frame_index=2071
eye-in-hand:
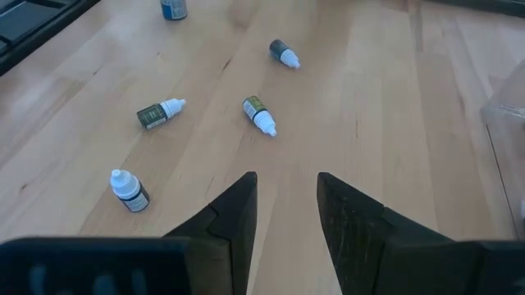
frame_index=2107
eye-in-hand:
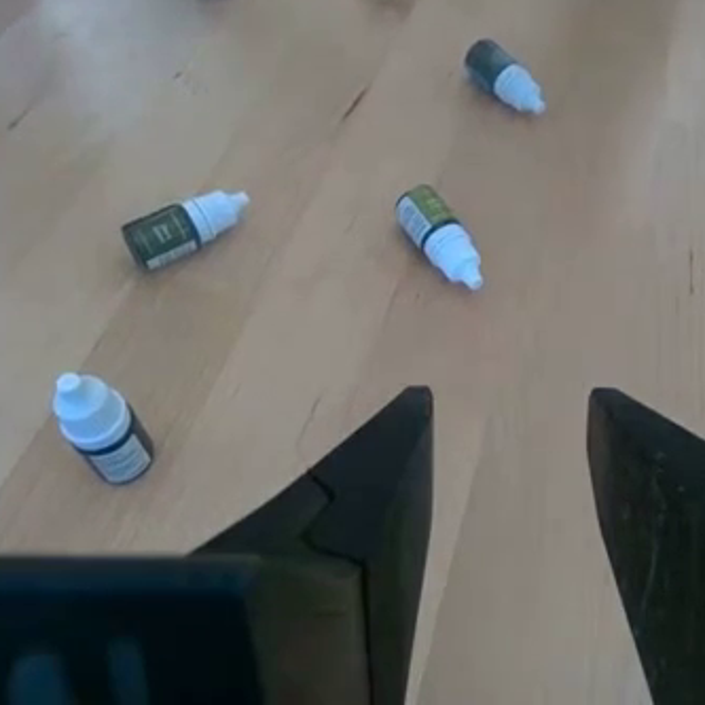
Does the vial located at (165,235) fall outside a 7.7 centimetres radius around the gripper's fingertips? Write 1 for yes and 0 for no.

1

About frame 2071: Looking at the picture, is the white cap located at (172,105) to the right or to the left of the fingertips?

left

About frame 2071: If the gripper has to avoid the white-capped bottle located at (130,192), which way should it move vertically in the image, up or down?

up

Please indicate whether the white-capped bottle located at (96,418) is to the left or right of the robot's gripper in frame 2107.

left

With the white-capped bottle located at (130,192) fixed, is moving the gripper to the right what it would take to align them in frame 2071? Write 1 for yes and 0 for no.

0

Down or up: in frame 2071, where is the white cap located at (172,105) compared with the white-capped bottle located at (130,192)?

up

